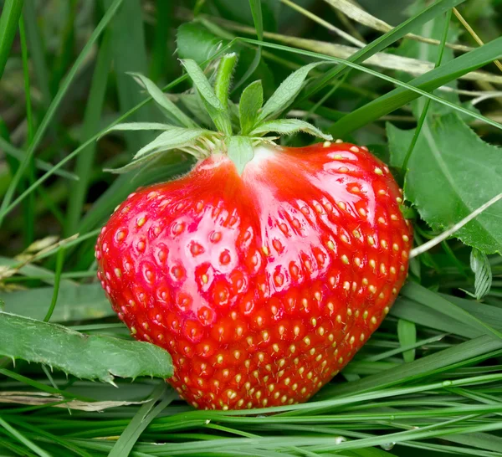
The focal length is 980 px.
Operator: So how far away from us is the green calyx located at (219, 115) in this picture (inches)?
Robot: 5.8 inches
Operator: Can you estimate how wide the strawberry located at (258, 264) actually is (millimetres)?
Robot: 45 millimetres
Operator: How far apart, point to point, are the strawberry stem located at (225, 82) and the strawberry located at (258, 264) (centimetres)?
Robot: 2.8 centimetres
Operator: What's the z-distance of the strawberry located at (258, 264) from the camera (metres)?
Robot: 0.143 metres
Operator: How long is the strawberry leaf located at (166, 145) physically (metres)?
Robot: 0.017 metres
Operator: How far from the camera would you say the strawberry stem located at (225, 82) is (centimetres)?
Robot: 14.8 centimetres
